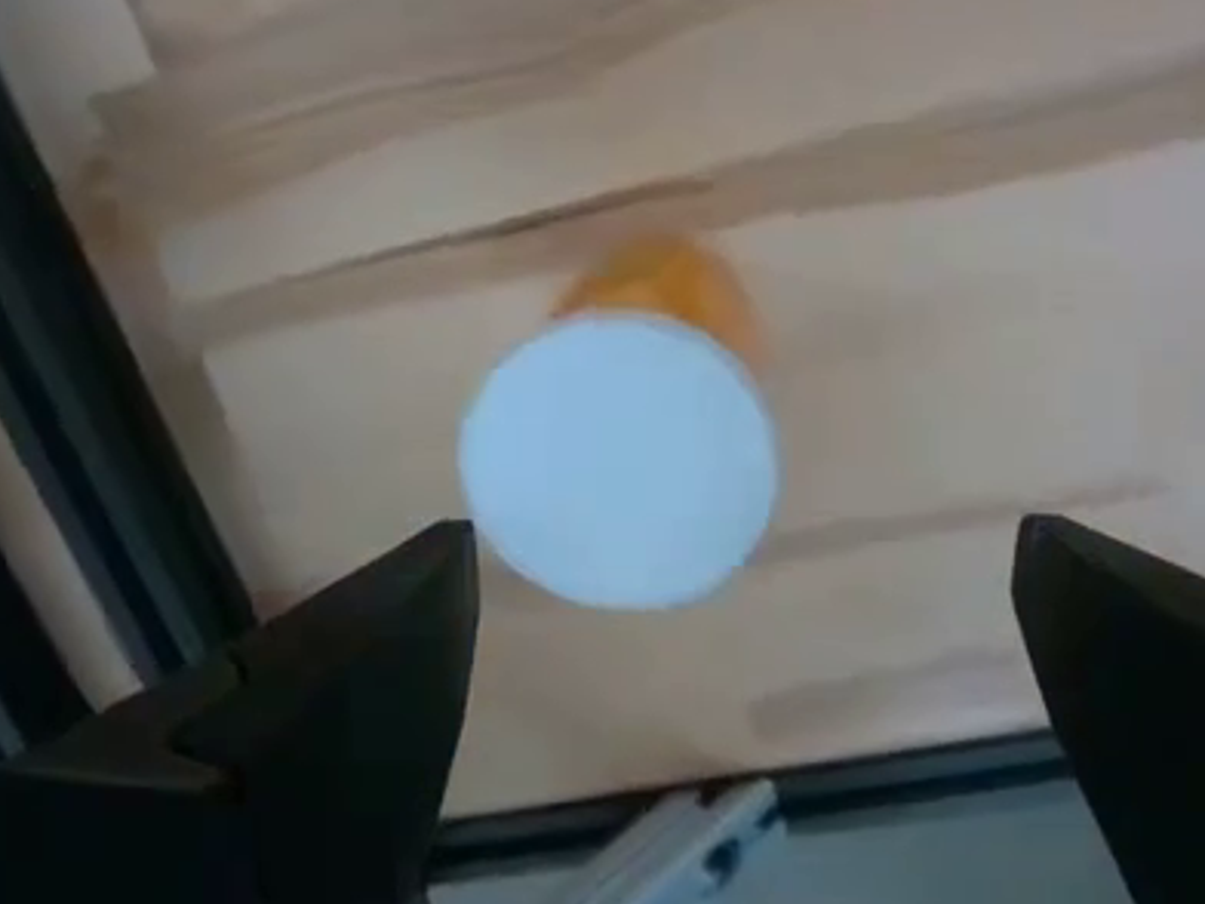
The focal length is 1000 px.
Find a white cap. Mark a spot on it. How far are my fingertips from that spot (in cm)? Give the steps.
Where the fingertips would meet: pixel (747, 565), depth ≈ 11.0 cm
White cap: pixel (619, 456), depth ≈ 14.2 cm
Ahead = object depth − fingertip depth = 14.2 − 11.0 = 3.2 cm
Right of the fingertips ≈ -1.5 cm
Down from the fingertips ≈ -1.0 cm
Straight-line distance = √(ahead² + right² + down²) = √(3.2² + (-1.5)² + (-1.0)²) = 3.7 cm
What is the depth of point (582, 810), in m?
0.251
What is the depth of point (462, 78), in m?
0.188
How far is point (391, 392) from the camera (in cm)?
21.3
